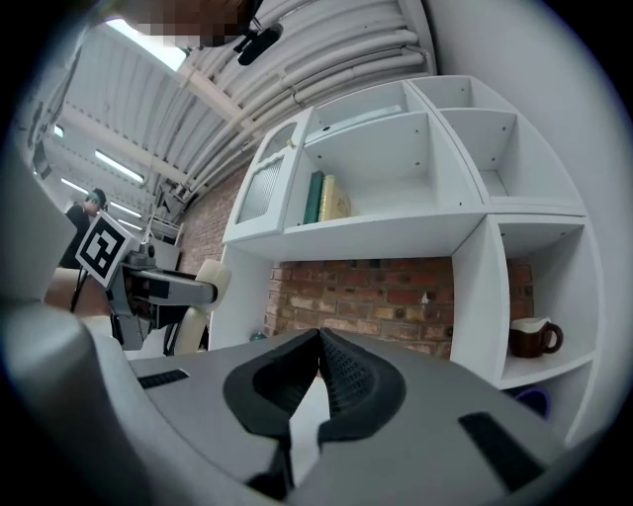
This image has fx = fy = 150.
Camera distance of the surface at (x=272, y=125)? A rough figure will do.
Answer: 116 cm
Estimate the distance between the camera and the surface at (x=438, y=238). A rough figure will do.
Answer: 28 cm
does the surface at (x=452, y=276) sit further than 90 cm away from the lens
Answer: nope
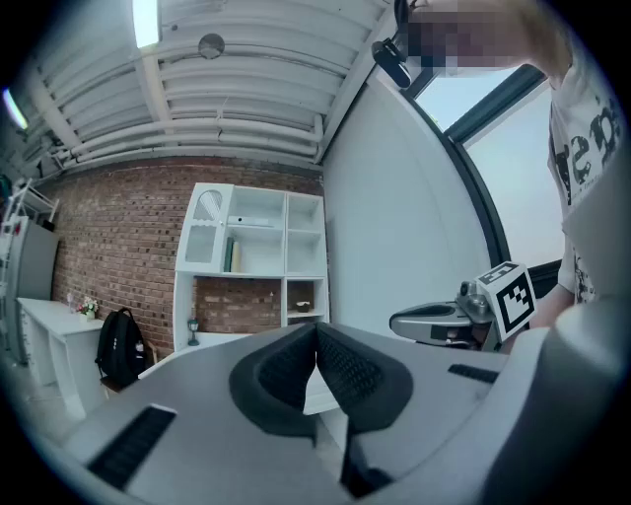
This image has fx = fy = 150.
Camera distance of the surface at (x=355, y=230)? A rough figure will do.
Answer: 117 cm
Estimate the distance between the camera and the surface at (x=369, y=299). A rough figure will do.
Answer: 97 cm
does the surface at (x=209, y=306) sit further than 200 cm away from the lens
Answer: nope
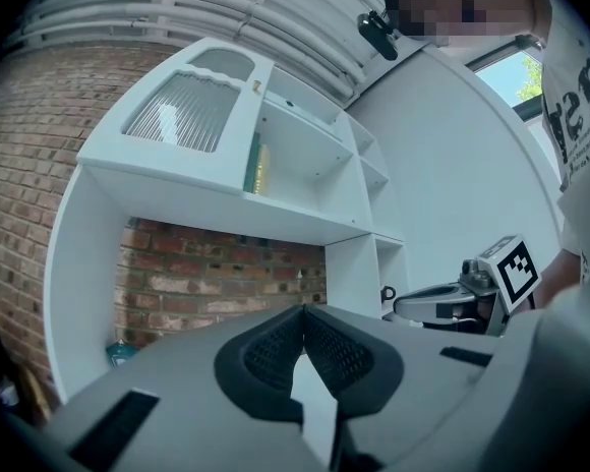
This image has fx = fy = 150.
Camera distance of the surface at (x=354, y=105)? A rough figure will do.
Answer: 127 cm
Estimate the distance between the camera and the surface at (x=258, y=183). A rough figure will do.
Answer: 39 cm
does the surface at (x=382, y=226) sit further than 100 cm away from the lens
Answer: nope
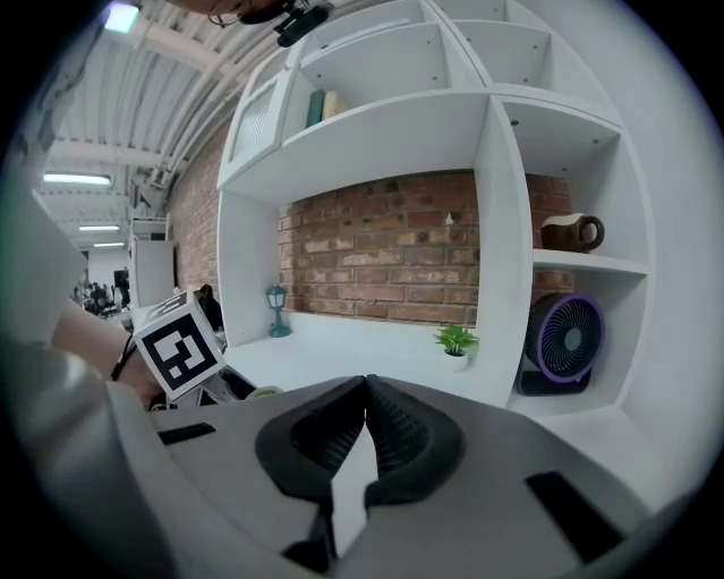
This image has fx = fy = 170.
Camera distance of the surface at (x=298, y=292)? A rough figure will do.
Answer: 74 cm
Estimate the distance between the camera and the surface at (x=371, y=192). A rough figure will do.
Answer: 56 cm
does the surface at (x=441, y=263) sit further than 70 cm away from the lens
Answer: nope
